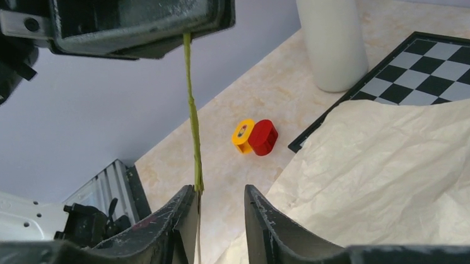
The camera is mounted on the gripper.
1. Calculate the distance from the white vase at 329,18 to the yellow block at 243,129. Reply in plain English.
Looks like 23.4 centimeters.
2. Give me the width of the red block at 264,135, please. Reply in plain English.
Something like 4.8 centimeters.
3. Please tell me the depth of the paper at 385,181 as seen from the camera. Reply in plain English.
Depth: 33.8 centimeters.
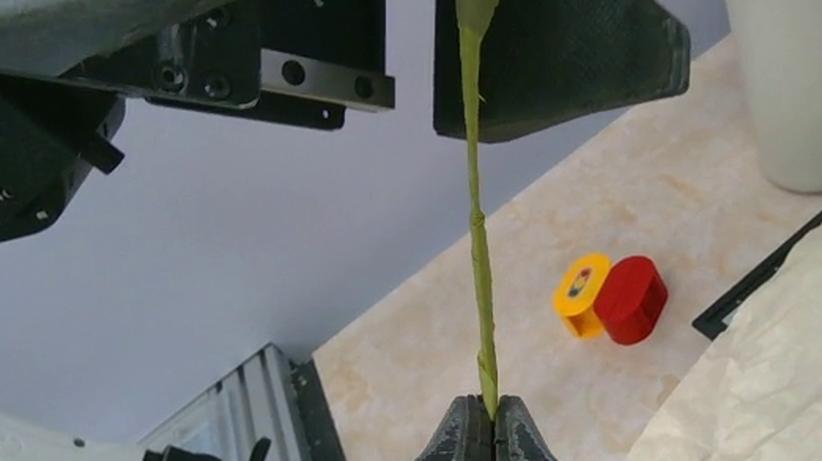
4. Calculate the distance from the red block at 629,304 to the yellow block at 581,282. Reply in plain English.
Looks like 5.2 centimeters.
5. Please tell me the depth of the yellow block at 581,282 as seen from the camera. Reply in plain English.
Depth: 53.7 centimeters.
